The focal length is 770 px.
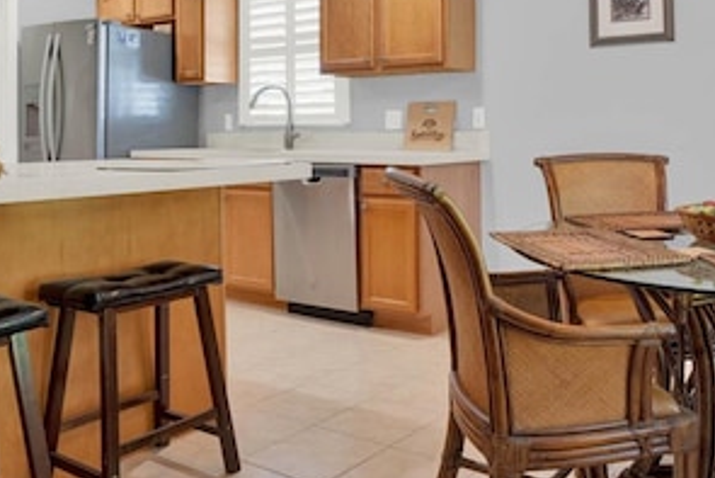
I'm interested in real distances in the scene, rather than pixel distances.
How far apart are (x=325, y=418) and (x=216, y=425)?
543 millimetres

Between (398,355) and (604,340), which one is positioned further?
(398,355)

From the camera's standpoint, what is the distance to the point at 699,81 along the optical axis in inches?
139

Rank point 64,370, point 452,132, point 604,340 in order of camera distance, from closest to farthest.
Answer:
point 604,340 < point 64,370 < point 452,132

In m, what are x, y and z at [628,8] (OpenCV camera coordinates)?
(1.39, -1.18, 3.70)

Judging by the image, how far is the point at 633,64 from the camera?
147 inches

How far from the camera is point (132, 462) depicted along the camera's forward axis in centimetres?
271

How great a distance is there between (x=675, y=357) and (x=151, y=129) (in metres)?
4.30

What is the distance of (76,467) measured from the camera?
2251 millimetres

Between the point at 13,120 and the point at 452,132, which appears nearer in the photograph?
the point at 452,132

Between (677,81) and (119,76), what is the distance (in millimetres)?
3573

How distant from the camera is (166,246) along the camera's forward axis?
8.85 ft

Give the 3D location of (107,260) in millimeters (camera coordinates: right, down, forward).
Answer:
(-752, 51, 2548)

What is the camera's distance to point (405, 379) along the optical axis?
340 centimetres

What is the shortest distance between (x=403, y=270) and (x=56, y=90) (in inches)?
109

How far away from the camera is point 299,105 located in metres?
5.30

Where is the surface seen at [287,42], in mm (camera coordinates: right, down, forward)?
(-471, -1354, 5271)

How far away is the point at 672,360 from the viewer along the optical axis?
6.90ft

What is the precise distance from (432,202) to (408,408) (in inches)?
65.0

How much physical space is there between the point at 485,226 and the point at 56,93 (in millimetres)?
2982

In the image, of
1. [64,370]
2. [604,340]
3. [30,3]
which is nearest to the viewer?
[604,340]

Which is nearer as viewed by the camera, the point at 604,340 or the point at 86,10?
the point at 604,340

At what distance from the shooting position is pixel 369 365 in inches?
143
